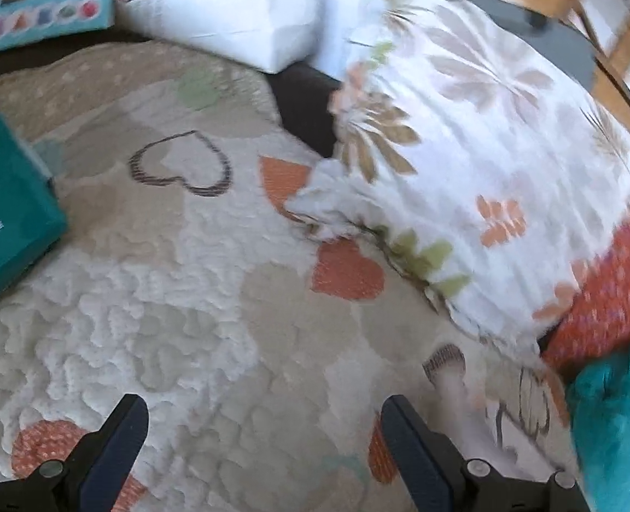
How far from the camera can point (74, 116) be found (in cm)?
27.2

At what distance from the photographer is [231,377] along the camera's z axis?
23.0cm

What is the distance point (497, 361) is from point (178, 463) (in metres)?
0.435

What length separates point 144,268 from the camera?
0.243 metres

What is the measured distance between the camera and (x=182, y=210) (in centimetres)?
30.2

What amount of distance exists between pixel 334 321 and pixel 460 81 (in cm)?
31.4

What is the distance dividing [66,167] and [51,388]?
0.216 meters

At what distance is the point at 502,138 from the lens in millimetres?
331

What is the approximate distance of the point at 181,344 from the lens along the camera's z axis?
8.79 inches

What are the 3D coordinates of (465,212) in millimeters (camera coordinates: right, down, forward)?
(172, -53, 354)

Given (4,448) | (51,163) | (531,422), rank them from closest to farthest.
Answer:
(4,448) < (51,163) < (531,422)

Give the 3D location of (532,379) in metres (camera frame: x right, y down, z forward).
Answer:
(0.384, 0.190, 0.459)

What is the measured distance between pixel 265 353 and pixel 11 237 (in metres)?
0.213

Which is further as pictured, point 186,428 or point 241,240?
point 241,240

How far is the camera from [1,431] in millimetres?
109

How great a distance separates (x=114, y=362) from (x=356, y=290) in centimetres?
25.2

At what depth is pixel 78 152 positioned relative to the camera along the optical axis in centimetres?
27.1

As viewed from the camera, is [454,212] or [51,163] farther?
[454,212]

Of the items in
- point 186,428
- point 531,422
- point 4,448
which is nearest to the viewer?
point 4,448

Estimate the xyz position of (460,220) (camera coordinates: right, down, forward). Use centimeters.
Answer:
(16.5, -4.4, 35.5)

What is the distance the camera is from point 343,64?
38.4 centimetres

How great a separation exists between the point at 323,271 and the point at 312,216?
0.060 meters

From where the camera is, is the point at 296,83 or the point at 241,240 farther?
the point at 296,83
